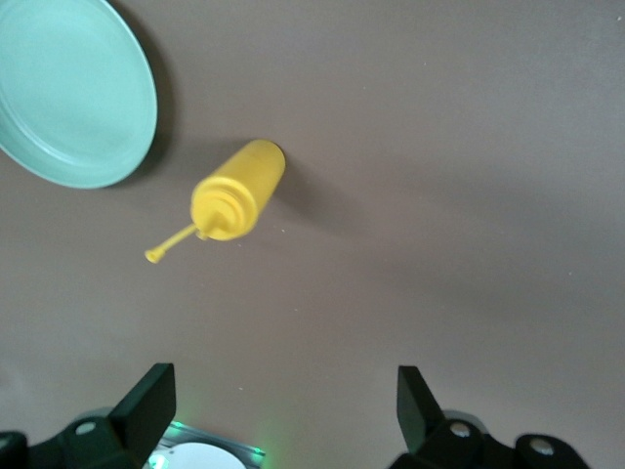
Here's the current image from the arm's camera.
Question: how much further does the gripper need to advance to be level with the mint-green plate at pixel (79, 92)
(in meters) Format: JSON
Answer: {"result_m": 0.242}

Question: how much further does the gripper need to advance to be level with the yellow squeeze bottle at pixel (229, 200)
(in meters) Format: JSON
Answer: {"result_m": 0.103}

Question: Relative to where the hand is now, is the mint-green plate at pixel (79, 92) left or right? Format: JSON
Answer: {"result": "left"}

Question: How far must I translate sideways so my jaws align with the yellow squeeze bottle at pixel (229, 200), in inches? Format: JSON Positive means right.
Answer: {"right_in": -1.8}

